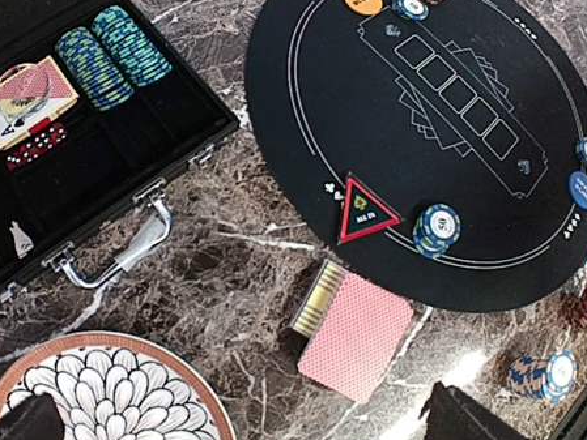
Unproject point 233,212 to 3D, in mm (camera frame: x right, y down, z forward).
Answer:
(-53, -7, 395)

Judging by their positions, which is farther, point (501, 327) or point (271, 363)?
point (501, 327)

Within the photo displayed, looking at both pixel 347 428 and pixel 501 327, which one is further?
pixel 501 327

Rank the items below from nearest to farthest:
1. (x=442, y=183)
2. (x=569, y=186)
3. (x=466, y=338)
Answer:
(x=466, y=338)
(x=442, y=183)
(x=569, y=186)

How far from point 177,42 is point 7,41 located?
0.593 feet

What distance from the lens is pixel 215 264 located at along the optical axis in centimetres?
37.9

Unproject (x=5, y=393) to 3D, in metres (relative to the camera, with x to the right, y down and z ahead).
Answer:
(-0.220, 0.143, 0.284)

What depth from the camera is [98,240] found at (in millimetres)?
365

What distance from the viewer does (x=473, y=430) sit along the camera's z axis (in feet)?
0.251

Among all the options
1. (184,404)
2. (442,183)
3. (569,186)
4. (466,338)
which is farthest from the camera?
(569,186)

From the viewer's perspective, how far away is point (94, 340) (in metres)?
0.311

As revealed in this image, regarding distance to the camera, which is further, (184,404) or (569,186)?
(569,186)

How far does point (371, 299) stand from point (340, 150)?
0.494 ft

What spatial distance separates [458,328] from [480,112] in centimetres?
24.2

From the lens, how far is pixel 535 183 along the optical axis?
18.32 inches

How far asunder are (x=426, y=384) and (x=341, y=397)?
0.267 ft

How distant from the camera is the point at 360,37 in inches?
18.84

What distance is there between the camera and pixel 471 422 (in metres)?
0.079

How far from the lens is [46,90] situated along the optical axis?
14.27 inches

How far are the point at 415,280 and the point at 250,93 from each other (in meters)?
0.240

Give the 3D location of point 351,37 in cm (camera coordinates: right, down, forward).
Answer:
(6.9, -20.5, 47.7)

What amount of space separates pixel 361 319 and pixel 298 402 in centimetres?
8.9

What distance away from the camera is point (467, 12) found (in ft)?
1.737
